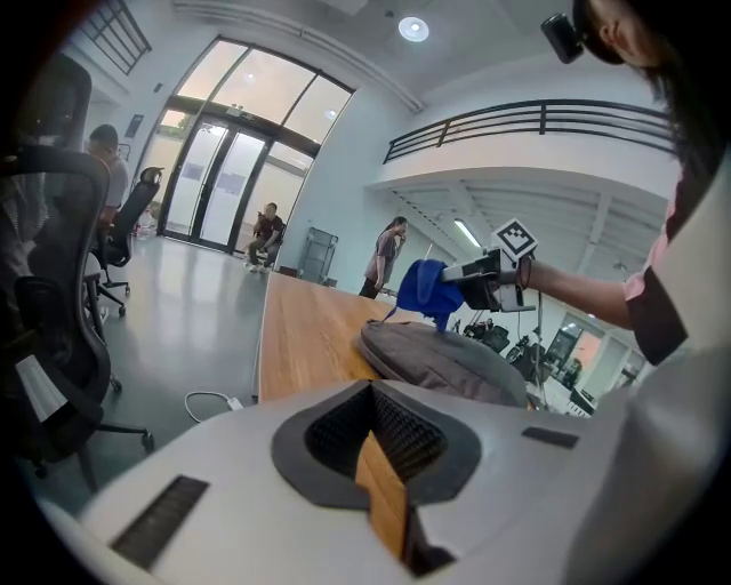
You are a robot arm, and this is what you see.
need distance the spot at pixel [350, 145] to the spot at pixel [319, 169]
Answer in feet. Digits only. 3.0
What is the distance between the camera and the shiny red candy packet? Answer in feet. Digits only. Shiny red candy packet not visible.
